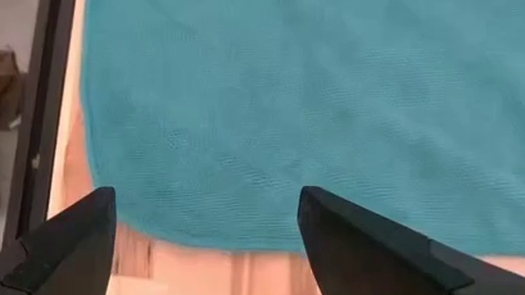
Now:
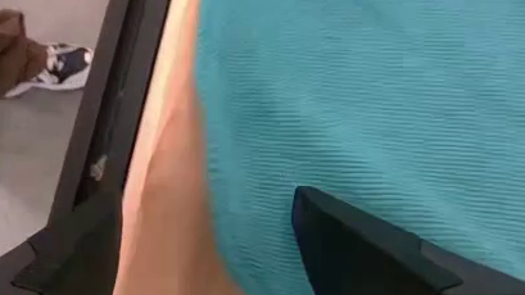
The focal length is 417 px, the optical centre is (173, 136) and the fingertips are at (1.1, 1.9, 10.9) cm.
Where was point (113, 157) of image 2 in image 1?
[44, 152]
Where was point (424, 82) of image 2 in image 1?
[230, 82]
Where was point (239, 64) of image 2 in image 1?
[110, 78]
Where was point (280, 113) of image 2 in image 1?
[138, 107]
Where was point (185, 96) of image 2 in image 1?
[82, 103]
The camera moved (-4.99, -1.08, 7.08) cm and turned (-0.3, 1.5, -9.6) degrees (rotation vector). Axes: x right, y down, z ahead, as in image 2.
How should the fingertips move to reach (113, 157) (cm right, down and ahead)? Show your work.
Match in image 1: (44, 152)
Lens distortion: small
Corrected for the turn = (44, 152) rotated by (0.3, -1.5, 9.6) degrees = (31, 127)
Disparity in x = 31 - 113 = -82 px
Pixels from centre = 31 - 173 = -142 px
Depth = (focal length * move right - pixels from centre * move ahead) / disparity = (417 * (-4.99) - (-142) * 7.08) / (-82) = (-2080.83 - (-1005.36)) / (-82) = -1075.47 / (-82) = 13.1 cm
Right of the camera = (x - centre x) * depth / focal length = (113 - 173) * 13.1 / 417 = -1.9 cm
Down from the camera = (y - centre y) * depth / focal length = (157 - 136) * 13.1 / 417 = 0.7 cm
Offset = (right, down, depth) - fingertips = (-1.9, 0.7, 13.1) - (1.1, 1.9, 10.9) = (-3.0, -1.2, 2.2) cm
Is that point where the fingertips would close? no
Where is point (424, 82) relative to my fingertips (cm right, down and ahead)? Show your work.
Match in image 1: (230, 82)
Lens distortion: small
Corrected for the turn = (230, 82) rotated by (0.3, -1.5, 9.6) degrees = (227, 89)
Disparity in x = 227 - 424 = -197 px
Pixels from centre = 227 - 173 = 54 px
Depth = (focal length * move right - pixels from centre * move ahead) / disparity = (417 * (-4.99) - 54 * 7.08) / (-197) = (-2080.83 - 382.32) / (-197) = -2463.15 / (-197) = 12.5 cm
Right of the camera = (x - centre x) * depth / focal length = (424 - 173) * 12.5 / 417 = 7.5 cm
Down from the camera = (y - centre y) * depth / focal length = (82 - 136) * 12.5 / 417 = -1.6 cm
Offset = (right, down, depth) - fingertips = (7.5, -1.6, 12.5) - (1.1, 1.9, 10.9) = (6.4, -3.5, 1.6) cm
Is that point where the fingertips would close? no
